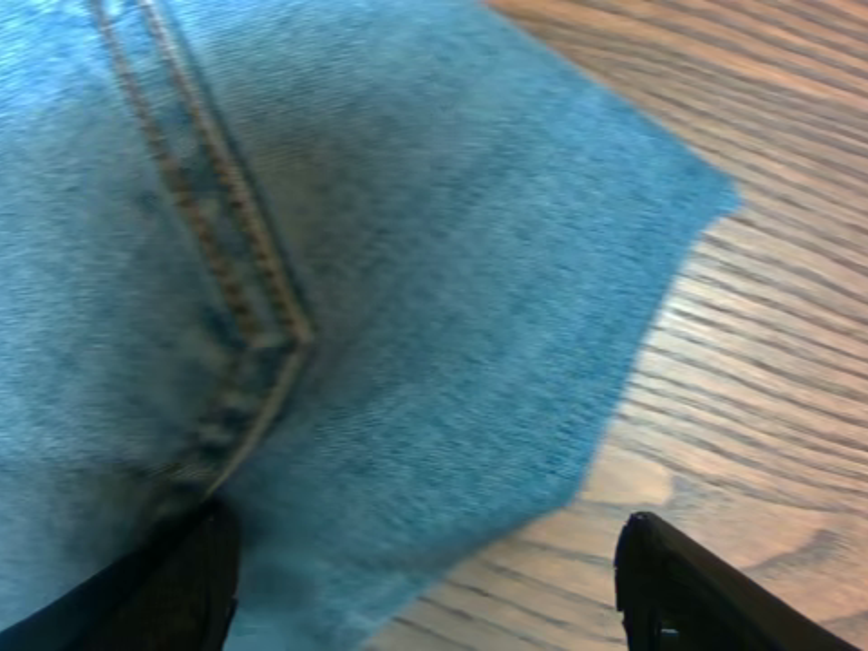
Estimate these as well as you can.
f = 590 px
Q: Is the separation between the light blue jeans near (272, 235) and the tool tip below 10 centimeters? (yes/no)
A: Yes
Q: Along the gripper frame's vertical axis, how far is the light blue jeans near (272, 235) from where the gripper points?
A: 3.4 centimeters up
